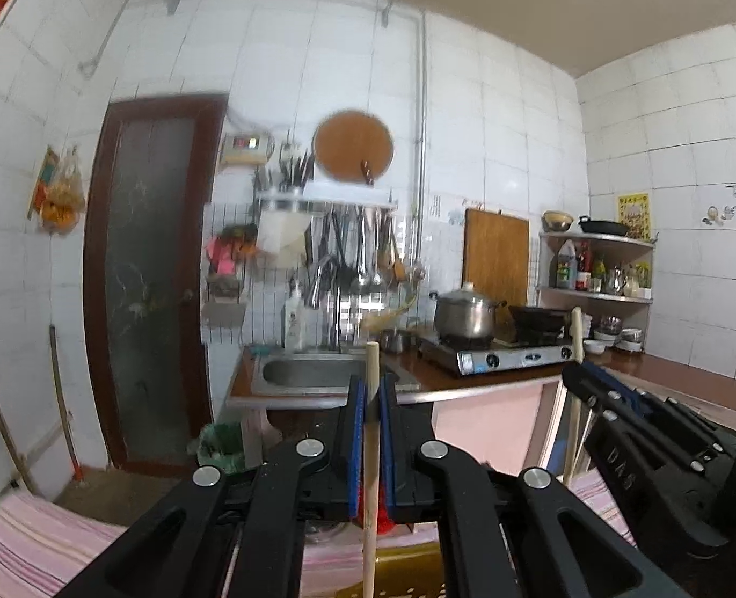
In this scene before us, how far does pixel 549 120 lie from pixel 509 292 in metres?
1.220

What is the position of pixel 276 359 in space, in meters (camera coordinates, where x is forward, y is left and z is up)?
(1.179, 0.337, -0.224)

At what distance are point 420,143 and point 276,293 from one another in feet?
3.197

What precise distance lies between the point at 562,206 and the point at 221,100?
1.994m

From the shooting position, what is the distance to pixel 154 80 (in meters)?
1.083

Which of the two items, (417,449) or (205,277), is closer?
(417,449)

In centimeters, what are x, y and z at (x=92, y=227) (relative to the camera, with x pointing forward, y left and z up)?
(110.2, 126.5, 33.3)

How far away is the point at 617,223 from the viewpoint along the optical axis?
54.61 inches

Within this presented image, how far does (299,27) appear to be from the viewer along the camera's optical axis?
1.240 meters

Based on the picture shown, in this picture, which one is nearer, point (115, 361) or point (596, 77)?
point (115, 361)

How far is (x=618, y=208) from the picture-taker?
162.9 cm

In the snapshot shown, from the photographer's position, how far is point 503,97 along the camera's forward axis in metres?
1.598

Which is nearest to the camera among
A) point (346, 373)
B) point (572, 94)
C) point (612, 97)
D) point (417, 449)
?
point (417, 449)

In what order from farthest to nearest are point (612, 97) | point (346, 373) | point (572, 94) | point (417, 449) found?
point (572, 94) → point (612, 97) → point (346, 373) → point (417, 449)

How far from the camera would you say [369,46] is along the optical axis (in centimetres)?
135.2

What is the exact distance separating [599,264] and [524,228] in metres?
0.536

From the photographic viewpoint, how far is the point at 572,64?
1600 mm

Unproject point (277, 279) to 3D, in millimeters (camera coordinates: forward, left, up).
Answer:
(1352, 379, 83)

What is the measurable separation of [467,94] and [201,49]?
142.7cm

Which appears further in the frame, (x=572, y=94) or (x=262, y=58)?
(x=572, y=94)

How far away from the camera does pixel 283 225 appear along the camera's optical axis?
1.204m

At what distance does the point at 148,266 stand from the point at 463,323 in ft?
4.344

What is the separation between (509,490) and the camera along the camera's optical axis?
0.067 m
